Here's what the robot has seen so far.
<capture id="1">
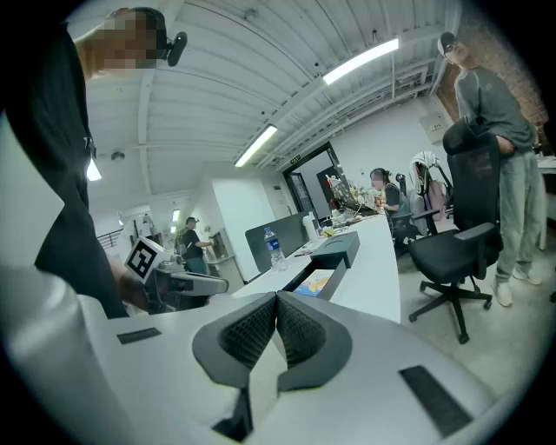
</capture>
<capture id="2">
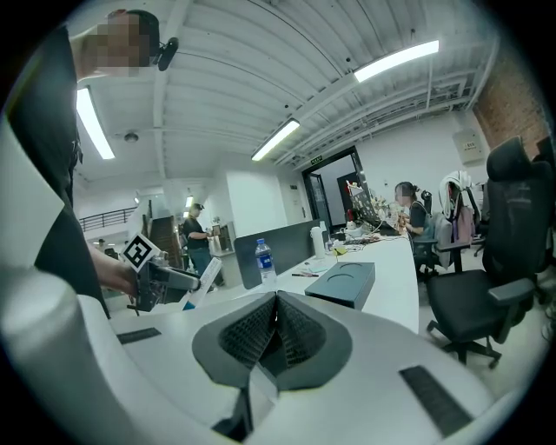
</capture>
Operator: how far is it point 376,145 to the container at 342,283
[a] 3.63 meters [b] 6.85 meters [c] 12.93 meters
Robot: [a] 3.63 meters
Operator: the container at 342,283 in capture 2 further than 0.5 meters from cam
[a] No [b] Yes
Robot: [a] No
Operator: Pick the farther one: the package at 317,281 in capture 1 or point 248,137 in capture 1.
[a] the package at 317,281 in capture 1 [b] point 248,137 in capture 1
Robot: [b] point 248,137 in capture 1
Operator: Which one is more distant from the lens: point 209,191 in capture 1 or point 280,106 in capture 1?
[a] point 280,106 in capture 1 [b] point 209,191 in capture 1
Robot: [b] point 209,191 in capture 1
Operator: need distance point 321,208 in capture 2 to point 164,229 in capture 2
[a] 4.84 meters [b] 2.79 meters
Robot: [a] 4.84 meters
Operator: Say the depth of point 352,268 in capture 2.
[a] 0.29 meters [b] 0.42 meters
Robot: [b] 0.42 meters
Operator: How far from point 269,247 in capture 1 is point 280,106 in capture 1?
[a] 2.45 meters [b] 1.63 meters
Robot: [a] 2.45 meters
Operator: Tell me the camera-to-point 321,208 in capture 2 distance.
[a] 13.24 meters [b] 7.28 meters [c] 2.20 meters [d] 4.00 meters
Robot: [d] 4.00 meters
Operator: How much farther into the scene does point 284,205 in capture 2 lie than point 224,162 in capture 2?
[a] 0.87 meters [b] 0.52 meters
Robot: [a] 0.87 meters
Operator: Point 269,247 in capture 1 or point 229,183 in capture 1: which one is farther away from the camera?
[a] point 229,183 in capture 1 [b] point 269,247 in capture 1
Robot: [a] point 229,183 in capture 1
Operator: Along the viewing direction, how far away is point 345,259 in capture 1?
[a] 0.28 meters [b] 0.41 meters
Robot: [b] 0.41 meters
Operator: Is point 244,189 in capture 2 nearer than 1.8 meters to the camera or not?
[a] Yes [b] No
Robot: [b] No
